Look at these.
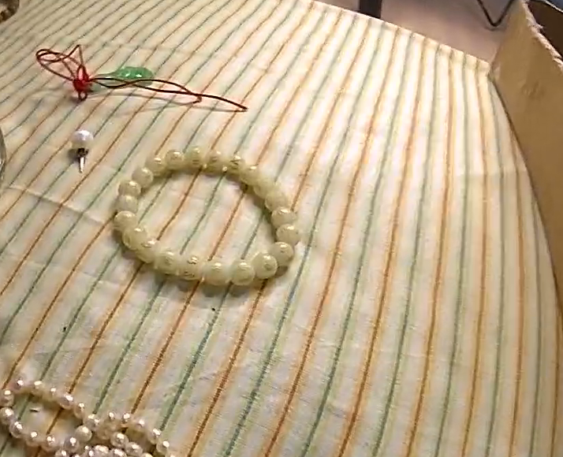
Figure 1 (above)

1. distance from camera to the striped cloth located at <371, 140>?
21.2 cm
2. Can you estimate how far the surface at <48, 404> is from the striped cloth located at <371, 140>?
16.7 cm
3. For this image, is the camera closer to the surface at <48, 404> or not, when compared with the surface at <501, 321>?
yep
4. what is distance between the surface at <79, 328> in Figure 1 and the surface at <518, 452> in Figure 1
14.4 cm
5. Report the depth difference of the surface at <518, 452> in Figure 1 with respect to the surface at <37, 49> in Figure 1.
-9.9 cm
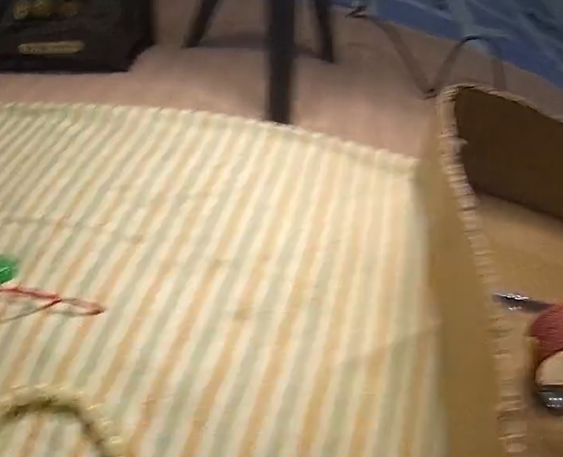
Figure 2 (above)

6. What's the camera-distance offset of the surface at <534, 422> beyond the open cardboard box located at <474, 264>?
2.5 cm
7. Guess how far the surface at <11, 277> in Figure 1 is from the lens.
13.6 cm
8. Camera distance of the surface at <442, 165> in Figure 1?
21.1 cm
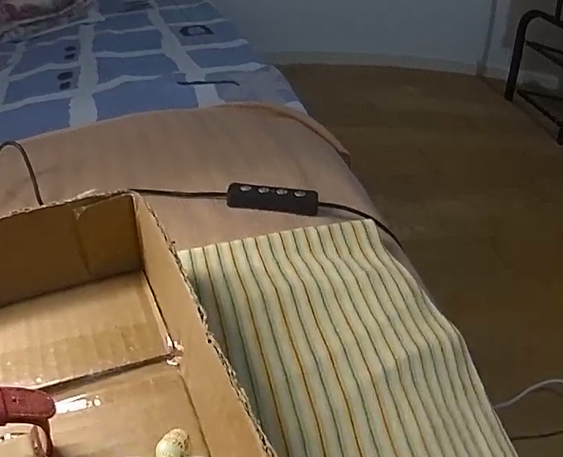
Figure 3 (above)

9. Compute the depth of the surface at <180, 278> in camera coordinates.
22.5 cm
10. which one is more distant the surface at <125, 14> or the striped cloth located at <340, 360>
the surface at <125, 14>
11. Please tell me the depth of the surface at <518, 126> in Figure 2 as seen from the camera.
24.7 cm
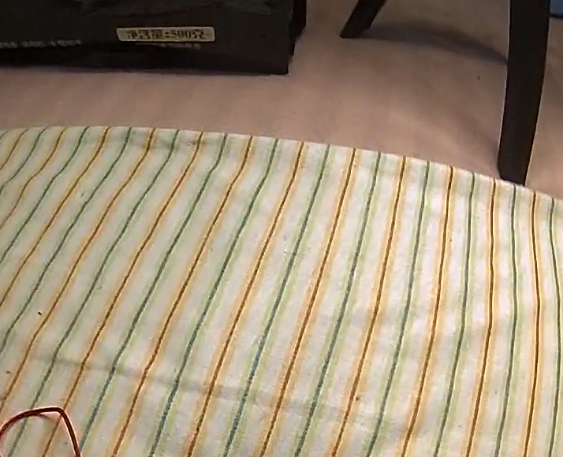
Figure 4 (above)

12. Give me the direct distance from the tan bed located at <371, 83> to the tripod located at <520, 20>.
8.3 cm
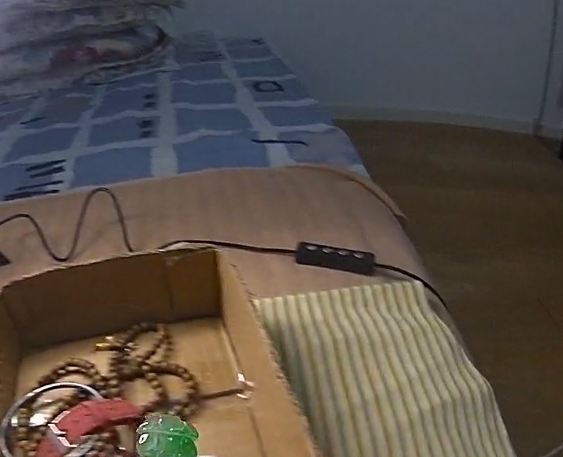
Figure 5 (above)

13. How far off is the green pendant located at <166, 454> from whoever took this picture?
11.6 cm
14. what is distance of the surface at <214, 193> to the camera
53.3 cm
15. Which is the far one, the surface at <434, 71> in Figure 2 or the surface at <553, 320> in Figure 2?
the surface at <434, 71> in Figure 2
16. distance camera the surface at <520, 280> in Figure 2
22.8 cm
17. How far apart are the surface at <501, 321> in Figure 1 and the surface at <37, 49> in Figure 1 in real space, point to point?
25.5 cm
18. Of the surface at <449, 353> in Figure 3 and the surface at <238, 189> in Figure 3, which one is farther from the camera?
the surface at <238, 189> in Figure 3
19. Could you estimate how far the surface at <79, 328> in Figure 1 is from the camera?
12.9 cm
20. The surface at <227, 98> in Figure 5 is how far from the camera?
91.0 cm
